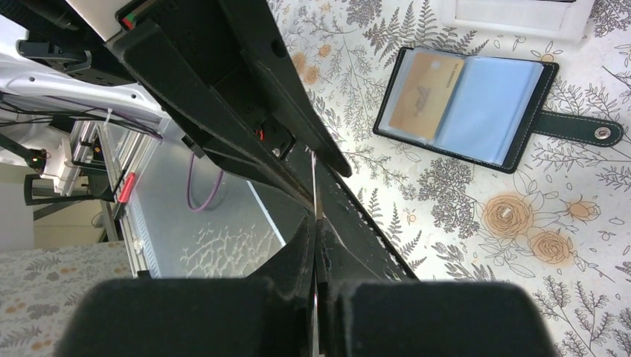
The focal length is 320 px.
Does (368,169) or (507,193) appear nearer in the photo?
(507,193)

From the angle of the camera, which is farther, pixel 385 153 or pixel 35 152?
pixel 35 152

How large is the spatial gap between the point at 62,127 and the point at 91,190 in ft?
2.071

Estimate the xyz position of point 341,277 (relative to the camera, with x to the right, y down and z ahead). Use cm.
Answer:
(0.5, 2.3, 7.7)

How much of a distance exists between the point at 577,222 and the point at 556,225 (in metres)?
0.015

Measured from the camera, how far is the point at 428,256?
1.101 ft

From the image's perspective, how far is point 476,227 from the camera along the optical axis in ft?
1.015

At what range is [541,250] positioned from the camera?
0.901ft

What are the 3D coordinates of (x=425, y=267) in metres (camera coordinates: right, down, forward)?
(0.113, 0.089, 0.337)

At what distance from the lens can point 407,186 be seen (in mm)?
359

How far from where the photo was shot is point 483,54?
323mm

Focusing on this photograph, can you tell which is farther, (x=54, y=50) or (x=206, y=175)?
(x=206, y=175)

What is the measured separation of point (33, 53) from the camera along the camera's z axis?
24.5cm

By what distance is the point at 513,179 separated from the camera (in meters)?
0.294

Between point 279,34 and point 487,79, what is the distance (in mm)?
231

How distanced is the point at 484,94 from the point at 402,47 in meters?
0.112

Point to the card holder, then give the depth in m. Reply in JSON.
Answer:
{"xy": [487, 104], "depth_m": 0.304}

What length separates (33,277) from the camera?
5.657 ft
